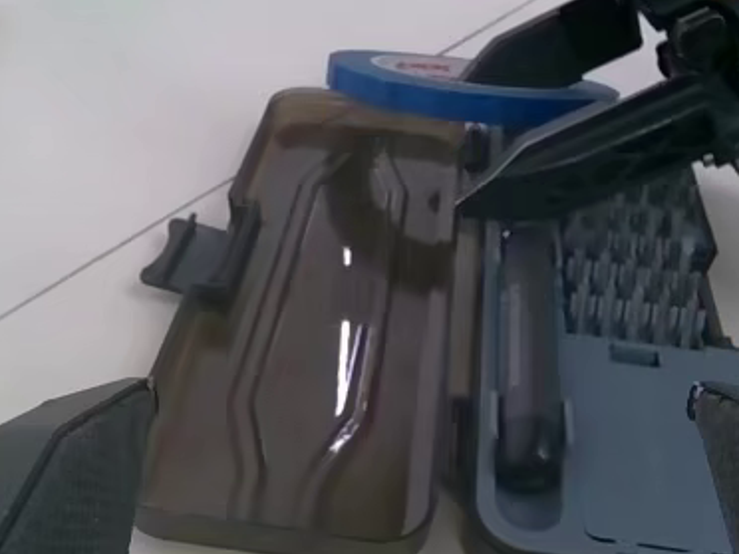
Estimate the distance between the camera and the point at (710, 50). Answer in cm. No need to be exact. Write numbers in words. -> twenty-two centimetres
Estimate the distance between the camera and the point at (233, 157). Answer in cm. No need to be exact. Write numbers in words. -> thirty-two centimetres
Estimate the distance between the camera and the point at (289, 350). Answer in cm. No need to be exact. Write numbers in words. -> twenty-three centimetres
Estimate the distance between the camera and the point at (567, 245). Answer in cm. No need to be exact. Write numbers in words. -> twenty-five centimetres
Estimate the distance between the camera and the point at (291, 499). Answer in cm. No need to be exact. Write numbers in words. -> nineteen centimetres
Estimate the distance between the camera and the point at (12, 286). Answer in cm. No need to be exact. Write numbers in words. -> twenty-six centimetres
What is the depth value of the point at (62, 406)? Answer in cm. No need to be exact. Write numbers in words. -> eight centimetres
